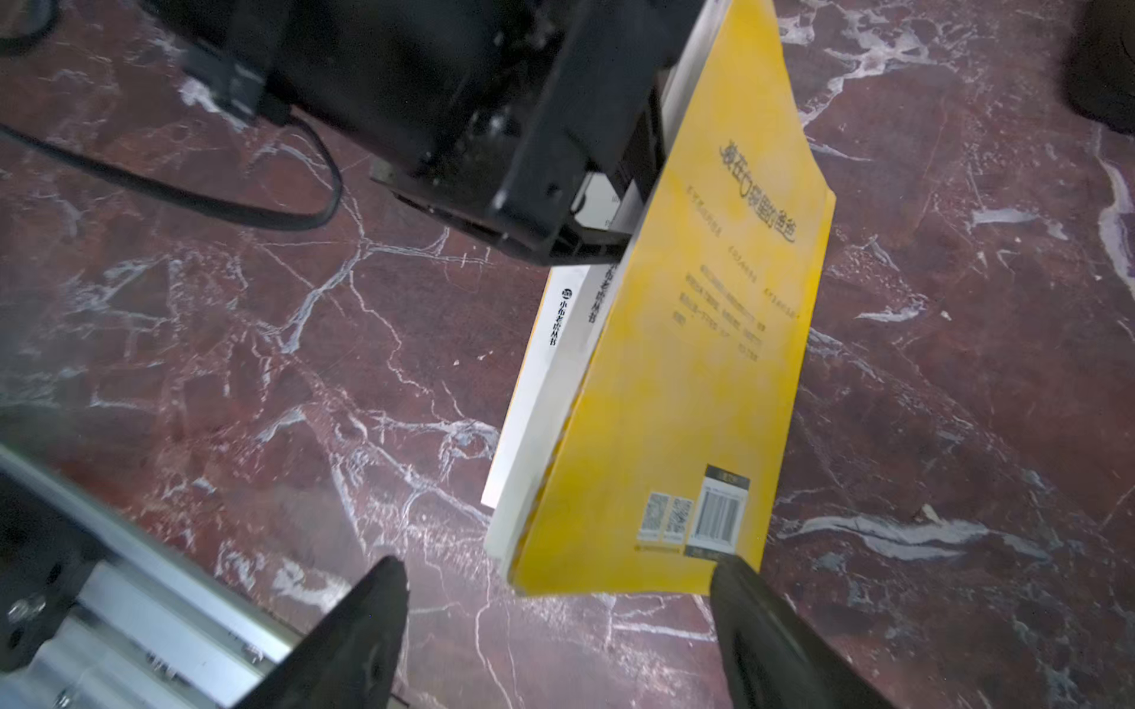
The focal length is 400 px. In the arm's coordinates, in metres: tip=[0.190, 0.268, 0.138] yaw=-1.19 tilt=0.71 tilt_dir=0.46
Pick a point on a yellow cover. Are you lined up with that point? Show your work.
Yellow cover: at (656, 493)
Where the gripper would land if lowered vertically: (567, 546)
Gap right in the picture ≈ 0.033 m
Gap up in the picture ≈ 0.014 m
Picture right, in the arm's axes = (cos(yaw), sin(yaw)) = (cos(-1.19), sin(-1.19)) = (0.372, -0.928)
Picture up, in the arm's axes = (-sin(yaw), cos(yaw)) = (0.928, 0.372)
Move = gap right · picture right + gap up · picture up = 0.033 · (0.372, -0.928) + 0.014 · (0.928, 0.372) = (0.025, -0.025) m
Goal = tip + move = (0.190, 0.268) + (0.025, -0.025) = (0.215, 0.243) m
Length of the move = √(0.025² + (-0.025)²) = 0.035 m
Lined up (within 0.02 m)? 0.035 ≥ 0.02, so no
